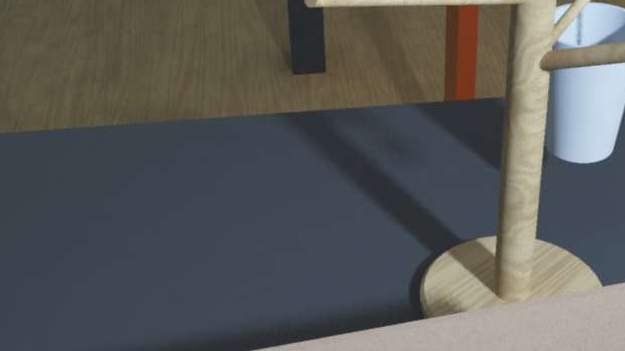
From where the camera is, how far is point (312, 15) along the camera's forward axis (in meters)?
2.673

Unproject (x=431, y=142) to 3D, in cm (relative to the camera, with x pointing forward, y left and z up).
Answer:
(99.5, -10.8, 3.0)

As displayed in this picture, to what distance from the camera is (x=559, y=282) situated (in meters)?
0.806

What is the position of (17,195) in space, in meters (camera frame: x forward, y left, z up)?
(0.959, 0.257, -0.017)

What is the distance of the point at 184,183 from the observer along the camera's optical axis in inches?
37.87

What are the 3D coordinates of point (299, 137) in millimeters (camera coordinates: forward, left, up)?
(1013, 12, 35)

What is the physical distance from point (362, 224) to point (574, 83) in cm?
21.0

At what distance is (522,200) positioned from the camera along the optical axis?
0.739 meters

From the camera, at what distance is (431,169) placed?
0.960m

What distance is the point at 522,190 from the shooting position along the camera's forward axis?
0.735 m

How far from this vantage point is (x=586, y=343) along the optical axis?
1.905 ft

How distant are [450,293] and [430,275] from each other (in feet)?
0.080

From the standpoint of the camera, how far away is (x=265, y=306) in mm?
823

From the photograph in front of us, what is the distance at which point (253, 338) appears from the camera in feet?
2.607
